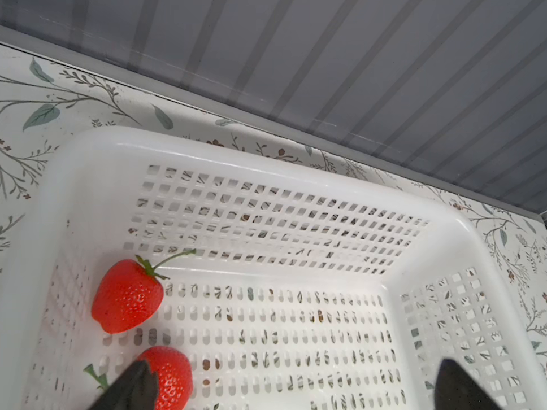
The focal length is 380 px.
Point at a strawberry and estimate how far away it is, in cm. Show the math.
Position in the image: (128, 298)
Edge pixels: (112, 265), (162, 298)
Size in the image = √((162 − 112)² + (298 − 265)²) = 60 px
Actual size ≈ 3.8 cm
Depth = focal length × actual size ÷ size in the image = 380 × 3.8 ÷ 60 = 24.1 cm
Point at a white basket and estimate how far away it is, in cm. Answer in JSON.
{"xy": [339, 284], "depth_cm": 36.9}
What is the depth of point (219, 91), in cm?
44.2
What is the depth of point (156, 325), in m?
0.272
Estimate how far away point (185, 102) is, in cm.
40.7
